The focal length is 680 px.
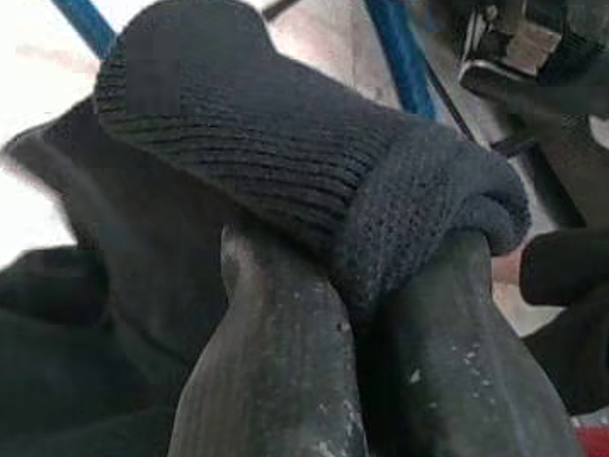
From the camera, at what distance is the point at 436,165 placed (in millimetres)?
79

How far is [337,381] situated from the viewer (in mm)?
61

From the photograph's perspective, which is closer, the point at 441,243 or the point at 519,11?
the point at 441,243

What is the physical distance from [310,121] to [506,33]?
62mm

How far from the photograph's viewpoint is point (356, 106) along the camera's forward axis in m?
0.088

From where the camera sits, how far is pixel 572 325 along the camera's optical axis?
0.908 meters

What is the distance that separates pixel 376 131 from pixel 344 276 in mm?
20

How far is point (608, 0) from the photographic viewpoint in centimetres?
10.8

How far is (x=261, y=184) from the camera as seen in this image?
82 millimetres

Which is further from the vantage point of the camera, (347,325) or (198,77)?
(198,77)

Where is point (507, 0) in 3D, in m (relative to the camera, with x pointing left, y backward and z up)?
(-0.037, -0.123, 0.042)

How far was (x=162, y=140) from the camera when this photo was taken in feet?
0.308

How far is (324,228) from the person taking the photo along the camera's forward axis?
0.074m

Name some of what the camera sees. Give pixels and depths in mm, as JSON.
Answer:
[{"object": "black garment", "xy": [290, 160], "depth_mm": 81}]

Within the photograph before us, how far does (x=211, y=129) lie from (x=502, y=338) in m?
0.045

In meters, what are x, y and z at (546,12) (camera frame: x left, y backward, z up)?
(-0.044, -0.121, 0.039)

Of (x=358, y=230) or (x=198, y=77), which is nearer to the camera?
(x=358, y=230)
